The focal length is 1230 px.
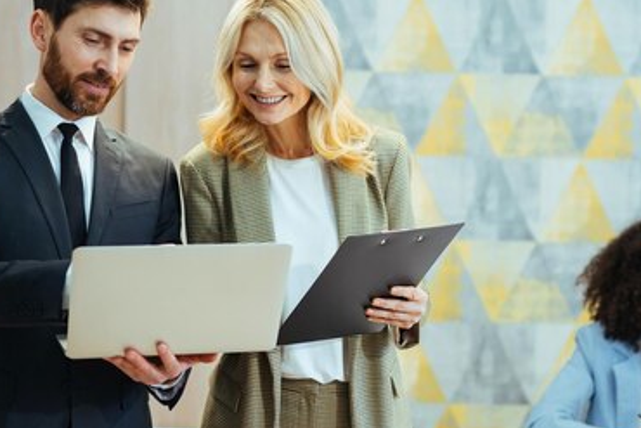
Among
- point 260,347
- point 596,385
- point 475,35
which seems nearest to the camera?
point 260,347

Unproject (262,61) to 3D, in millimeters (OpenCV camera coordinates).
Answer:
(-93, -245, 1971)

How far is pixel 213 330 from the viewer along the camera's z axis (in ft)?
5.65

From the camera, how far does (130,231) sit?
6.15ft

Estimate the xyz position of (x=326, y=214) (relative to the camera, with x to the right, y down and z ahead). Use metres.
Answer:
(0.01, 0.00, 2.00)

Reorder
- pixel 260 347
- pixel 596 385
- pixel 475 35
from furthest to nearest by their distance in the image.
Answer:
pixel 475 35, pixel 596 385, pixel 260 347

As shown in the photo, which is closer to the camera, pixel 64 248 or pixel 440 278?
pixel 64 248

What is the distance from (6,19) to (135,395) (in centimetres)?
216

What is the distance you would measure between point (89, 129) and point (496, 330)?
222cm

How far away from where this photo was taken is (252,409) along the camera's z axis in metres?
1.93

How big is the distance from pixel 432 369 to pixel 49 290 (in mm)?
2336

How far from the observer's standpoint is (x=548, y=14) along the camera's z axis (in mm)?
3777

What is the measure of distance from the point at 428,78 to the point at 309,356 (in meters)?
1.98

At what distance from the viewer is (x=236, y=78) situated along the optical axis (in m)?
2.00

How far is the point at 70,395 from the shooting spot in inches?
70.8

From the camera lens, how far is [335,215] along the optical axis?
199 cm

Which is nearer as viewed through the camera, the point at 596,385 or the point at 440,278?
the point at 596,385

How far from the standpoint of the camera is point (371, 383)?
196 centimetres

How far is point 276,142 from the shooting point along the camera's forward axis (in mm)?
2052

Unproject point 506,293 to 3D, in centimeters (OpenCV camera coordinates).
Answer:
(59, 25, 385)

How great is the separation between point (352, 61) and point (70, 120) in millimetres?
2019

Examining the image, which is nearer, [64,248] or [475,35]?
[64,248]

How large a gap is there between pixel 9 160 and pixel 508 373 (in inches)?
93.8
